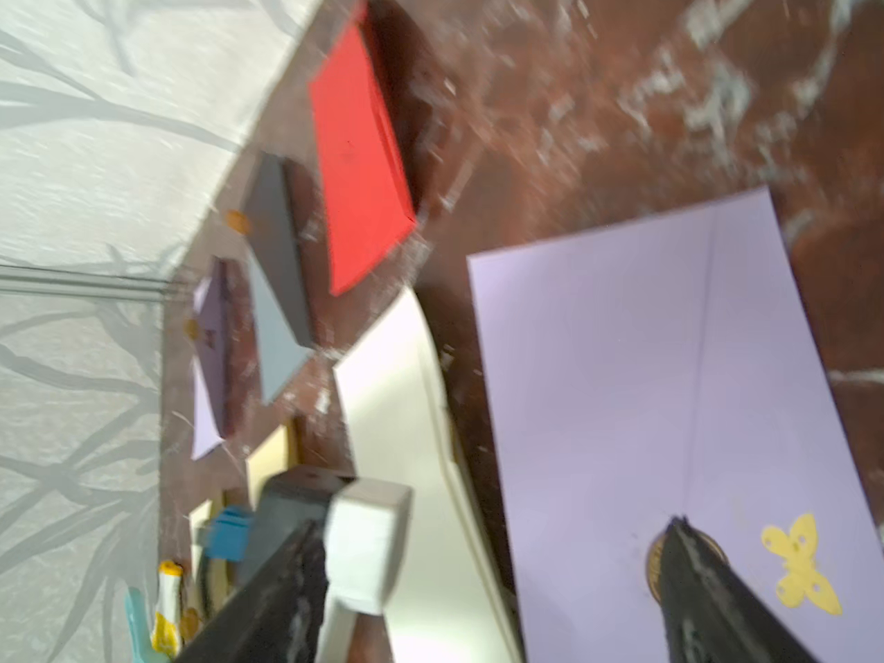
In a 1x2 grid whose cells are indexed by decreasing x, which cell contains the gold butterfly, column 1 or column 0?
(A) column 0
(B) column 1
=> A
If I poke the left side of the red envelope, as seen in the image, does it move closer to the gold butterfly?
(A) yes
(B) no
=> A
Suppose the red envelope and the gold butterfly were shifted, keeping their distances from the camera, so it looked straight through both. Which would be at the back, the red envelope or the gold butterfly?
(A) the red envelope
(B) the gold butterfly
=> A
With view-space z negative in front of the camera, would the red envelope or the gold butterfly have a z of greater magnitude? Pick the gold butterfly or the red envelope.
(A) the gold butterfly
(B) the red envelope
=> B
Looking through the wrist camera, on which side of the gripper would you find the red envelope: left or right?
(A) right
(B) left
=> B
